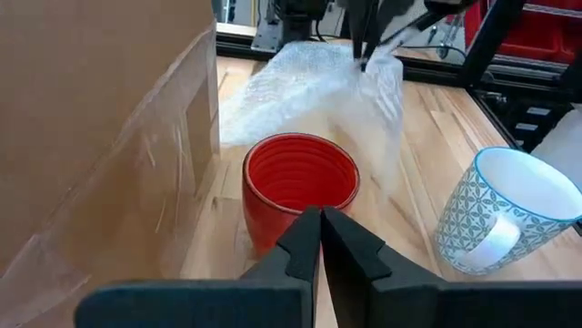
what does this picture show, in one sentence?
A wrist camera view of a wooden work surface with a red cup, a patterned white and blue mug, a cardboard box and some plastic wrap.
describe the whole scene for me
A red cup stands on a light wooden surface just beyond the dark gripper fingers, with a white and blue patterned mug tilted over to the right. A cardboard box with clear tape fills the left side, and crumpled translucent plastic wrap lies behind the cup. Another dark mechanical gripper or tool reaches in over the plastic at the top, with black framing and red bins in the background.
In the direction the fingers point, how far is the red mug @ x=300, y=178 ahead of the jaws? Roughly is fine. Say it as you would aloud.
Fifteen centimetres.
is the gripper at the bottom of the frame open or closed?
Closed, or very nearly
